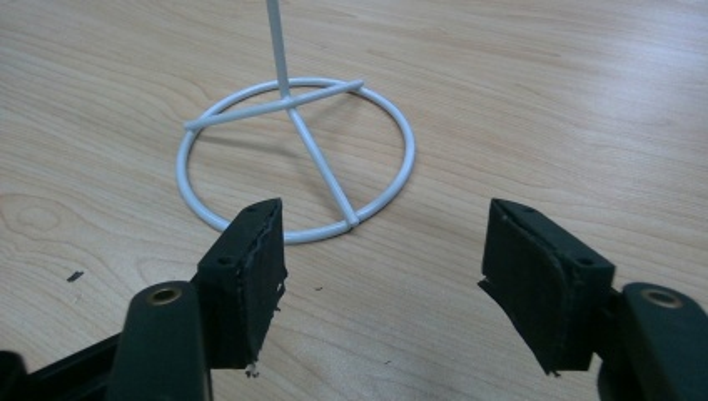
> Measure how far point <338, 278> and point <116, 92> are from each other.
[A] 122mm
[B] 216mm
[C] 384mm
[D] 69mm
B
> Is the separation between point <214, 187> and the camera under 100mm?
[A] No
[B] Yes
A
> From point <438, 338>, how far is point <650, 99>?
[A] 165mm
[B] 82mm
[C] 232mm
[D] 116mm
C
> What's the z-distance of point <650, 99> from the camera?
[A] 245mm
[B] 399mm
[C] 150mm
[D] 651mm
A
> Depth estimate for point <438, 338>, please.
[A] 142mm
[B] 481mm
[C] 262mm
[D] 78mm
A
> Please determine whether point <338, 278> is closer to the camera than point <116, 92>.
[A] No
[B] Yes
B
